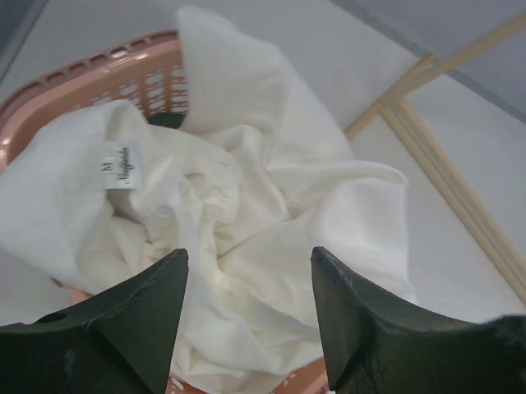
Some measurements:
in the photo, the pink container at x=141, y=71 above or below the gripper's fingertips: above
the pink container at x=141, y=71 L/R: left
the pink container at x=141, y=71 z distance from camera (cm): 25
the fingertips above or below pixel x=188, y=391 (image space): above
